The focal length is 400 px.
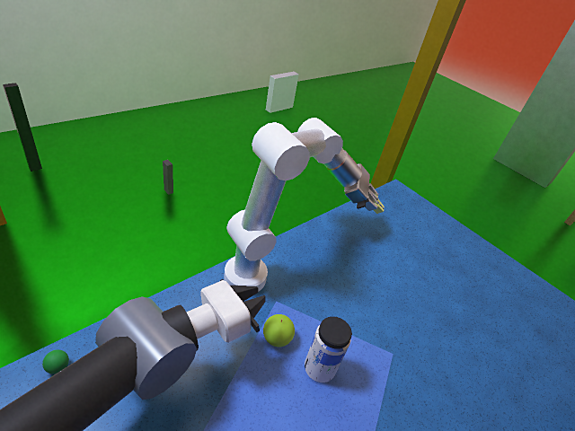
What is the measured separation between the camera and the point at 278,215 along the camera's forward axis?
241.4 centimetres

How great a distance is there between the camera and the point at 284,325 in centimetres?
79.9

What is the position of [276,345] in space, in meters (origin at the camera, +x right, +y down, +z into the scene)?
(-0.022, 0.260, 0.800)

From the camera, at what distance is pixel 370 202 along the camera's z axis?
3.410ft

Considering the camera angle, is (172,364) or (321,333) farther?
(321,333)

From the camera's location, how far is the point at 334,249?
1.075m

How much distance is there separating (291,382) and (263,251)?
0.263m

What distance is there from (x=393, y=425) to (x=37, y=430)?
1.908 feet

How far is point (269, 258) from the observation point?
1012 millimetres

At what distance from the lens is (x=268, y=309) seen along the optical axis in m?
0.896

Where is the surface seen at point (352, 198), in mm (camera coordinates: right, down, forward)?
(166, -42, 1017)

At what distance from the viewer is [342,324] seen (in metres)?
0.727

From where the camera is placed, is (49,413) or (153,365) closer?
(49,413)

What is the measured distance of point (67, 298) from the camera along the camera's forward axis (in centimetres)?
176.4

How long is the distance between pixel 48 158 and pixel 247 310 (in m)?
2.335

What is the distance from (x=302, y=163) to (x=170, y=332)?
0.365 m

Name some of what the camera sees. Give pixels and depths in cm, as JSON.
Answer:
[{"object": "jar", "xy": [328, 348], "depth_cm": 70.6}, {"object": "ball", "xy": [55, 361], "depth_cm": 69.7}]

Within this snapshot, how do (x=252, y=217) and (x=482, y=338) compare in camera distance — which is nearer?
(x=252, y=217)
